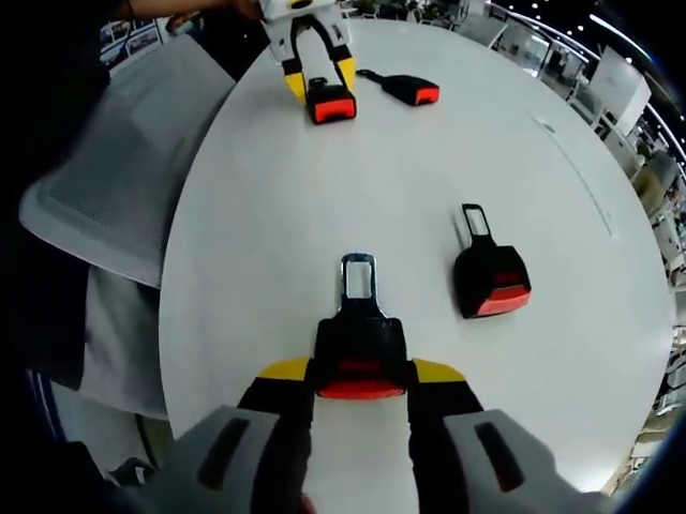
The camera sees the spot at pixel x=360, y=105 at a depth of 24.3 centimetres.
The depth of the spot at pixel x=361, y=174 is 19.1 centimetres.
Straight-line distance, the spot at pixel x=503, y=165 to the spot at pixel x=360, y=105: 19.1 centimetres.
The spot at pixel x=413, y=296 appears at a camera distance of 14.8 centimetres.
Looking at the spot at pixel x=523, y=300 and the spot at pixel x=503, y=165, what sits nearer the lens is the spot at pixel x=523, y=300.
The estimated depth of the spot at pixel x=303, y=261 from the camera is 15.9 centimetres.
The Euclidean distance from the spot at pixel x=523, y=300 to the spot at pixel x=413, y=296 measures 8.0 centimetres.
